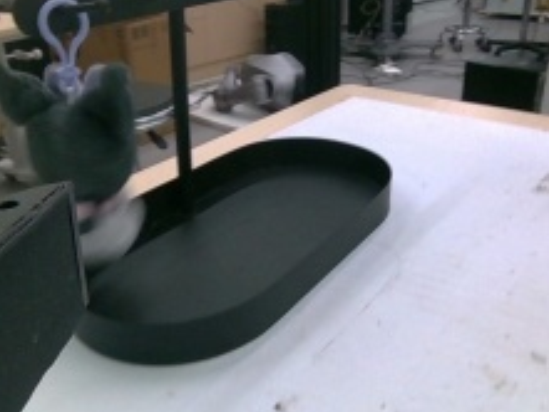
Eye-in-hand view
[request] What is the range offset of the spot at pixel (244, 122) behind the toy located at (70, 127)? In centimeters, please.
[reply] Roughly 213.1 cm.
[request] What is the range offset of the spot at pixel (383, 53) behind the spot at pixel (326, 316)? In centimeters, please.
[reply] Roughly 318.8 cm.
[request] What is the range offset of the spot at pixel (540, 209) behind the spot at pixel (500, 291)? In centimeters, please.
[reply] Roughly 9.5 cm.
[request] What is the range offset of the spot at pixel (289, 177) behind the spot at pixel (122, 219)? In centimeters, please.
[reply] Roughly 17.6 cm.
